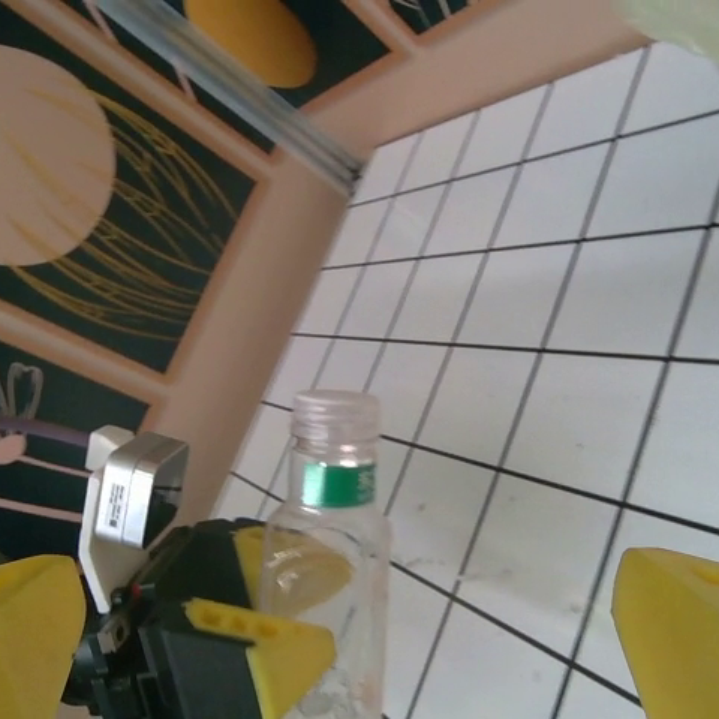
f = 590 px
| lateral move to align with the green label (mm) | 5 left |
| distance from fingertips to the white cap (mm) | 165 |
| remaining fingertip advance to the green label (mm) | 139 |
